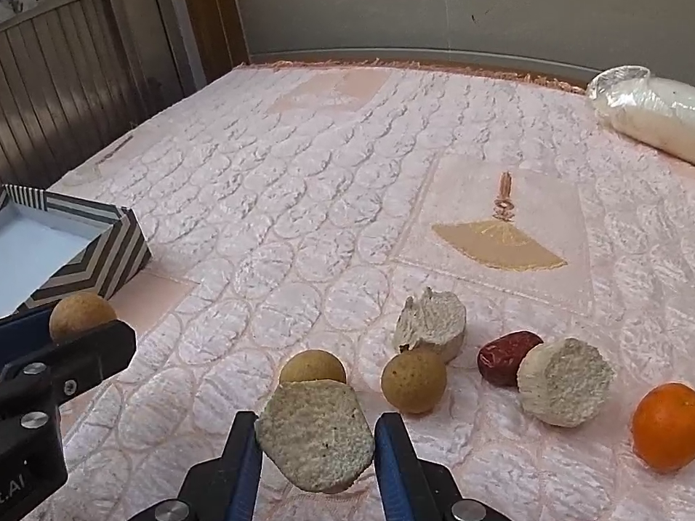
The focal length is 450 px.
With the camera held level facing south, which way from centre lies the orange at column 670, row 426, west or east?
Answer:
west
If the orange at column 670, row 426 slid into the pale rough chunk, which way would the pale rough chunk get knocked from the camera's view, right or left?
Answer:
left
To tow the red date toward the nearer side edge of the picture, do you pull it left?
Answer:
no
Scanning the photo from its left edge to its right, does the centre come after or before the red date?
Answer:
before
